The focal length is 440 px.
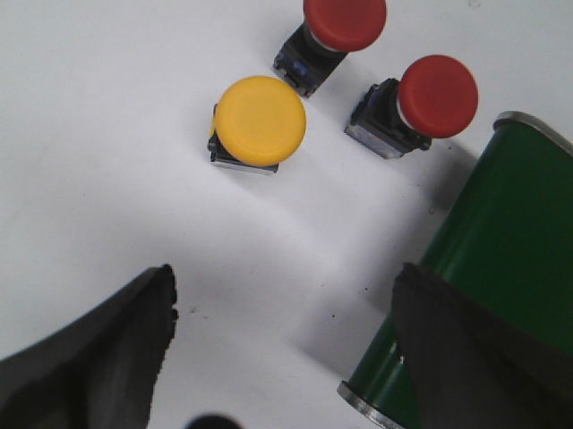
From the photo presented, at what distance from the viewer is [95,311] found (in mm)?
91

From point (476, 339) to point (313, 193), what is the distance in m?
0.186

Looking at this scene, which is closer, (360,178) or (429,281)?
(429,281)

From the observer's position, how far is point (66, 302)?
0.234 meters

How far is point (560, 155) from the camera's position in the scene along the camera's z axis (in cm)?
21.6

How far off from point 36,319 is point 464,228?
0.723 ft

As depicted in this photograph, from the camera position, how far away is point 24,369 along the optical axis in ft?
0.223

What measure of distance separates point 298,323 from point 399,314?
14.4 centimetres

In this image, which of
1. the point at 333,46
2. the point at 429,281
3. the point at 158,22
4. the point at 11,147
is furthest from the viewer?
the point at 158,22

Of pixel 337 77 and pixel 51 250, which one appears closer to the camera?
pixel 51 250

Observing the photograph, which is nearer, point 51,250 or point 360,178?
point 51,250

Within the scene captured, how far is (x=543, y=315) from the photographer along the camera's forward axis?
20.9cm

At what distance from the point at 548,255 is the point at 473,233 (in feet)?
0.132

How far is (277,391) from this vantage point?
9.94 inches

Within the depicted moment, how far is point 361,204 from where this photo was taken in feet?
0.884

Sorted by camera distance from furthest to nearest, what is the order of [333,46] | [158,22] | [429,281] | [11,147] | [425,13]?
[425,13], [158,22], [11,147], [333,46], [429,281]

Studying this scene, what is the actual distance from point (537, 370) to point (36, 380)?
0.247 feet

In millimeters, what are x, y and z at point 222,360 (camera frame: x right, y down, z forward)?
(-36, 93, 248)

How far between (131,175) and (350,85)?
0.464 ft

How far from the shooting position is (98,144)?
243mm

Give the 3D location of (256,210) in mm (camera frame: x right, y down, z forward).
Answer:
(-18, 9, 258)

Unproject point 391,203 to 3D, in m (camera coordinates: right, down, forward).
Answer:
(0.065, 0.005, 0.273)

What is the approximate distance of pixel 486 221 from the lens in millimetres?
207
